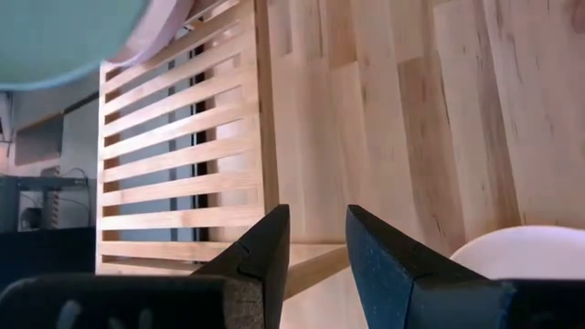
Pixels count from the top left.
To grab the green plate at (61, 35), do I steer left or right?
Left.

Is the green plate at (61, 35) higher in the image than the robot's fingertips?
Yes.

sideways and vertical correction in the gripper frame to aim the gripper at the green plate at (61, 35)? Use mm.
Left 215 mm / up 77 mm.

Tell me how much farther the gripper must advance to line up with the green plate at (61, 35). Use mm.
184 mm.

